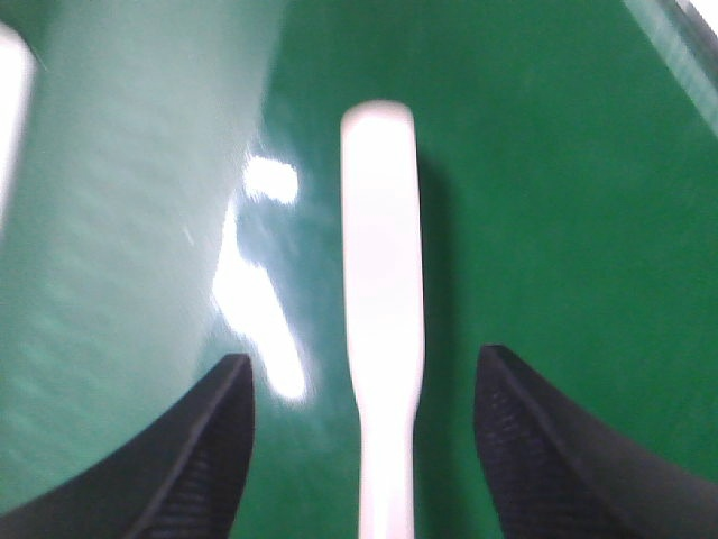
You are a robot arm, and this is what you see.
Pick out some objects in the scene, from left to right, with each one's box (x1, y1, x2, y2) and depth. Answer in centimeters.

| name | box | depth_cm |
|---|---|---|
| white object | [0, 24, 35, 231] | 38.4 |
| white object | [341, 101, 424, 539] | 27.9 |

